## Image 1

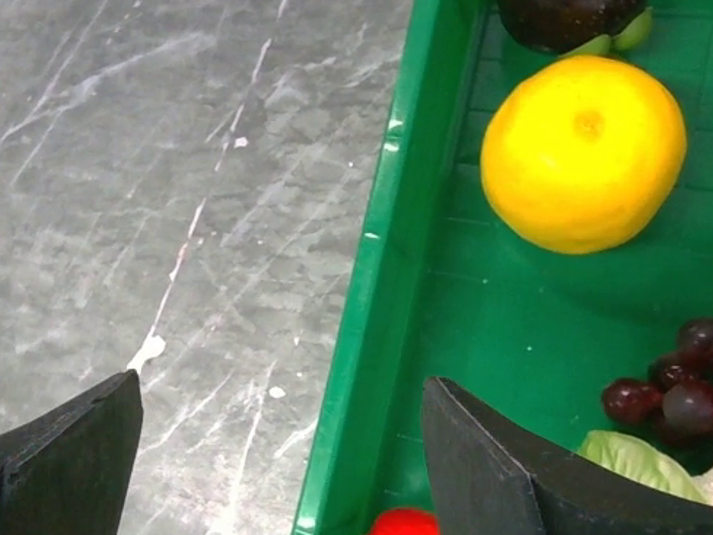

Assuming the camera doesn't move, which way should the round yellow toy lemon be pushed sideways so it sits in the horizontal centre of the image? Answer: left
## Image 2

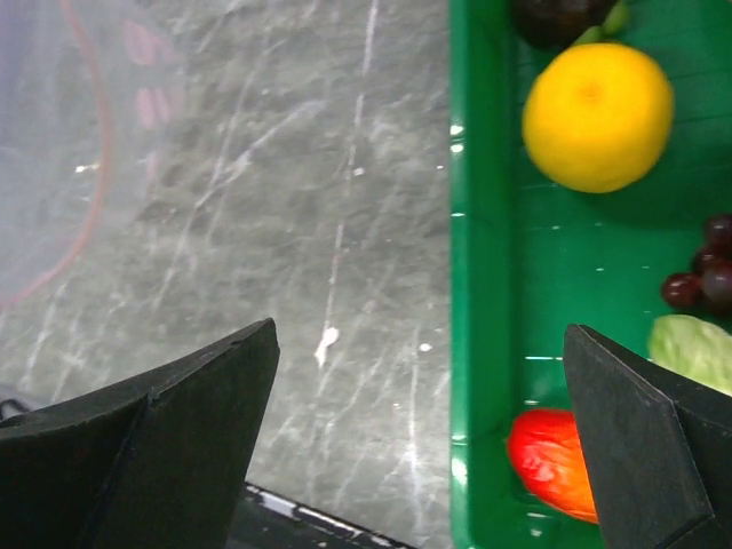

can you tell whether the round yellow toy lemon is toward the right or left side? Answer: right
